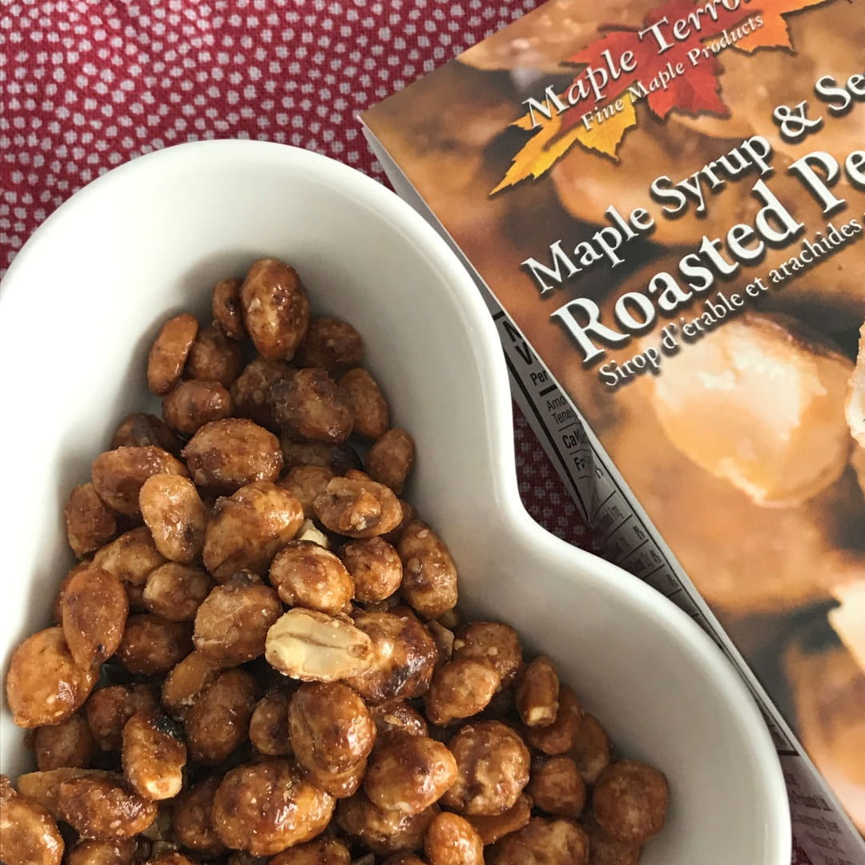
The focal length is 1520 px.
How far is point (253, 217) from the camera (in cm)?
22.5
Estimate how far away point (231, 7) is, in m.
0.257
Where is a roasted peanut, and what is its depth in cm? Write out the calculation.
Position in the image: (269, 808)
Opposite edges: (213, 810), (333, 806)
Size in the image = sqrt((333 - 213)^2 + (810 - 806)^2) = 120 px
Physical size: about 1.6 cm
Distance from the camera = focal length * physical size / size in the image = 1520 * 1.6 / 120 = 20.3 cm
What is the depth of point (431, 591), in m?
0.220
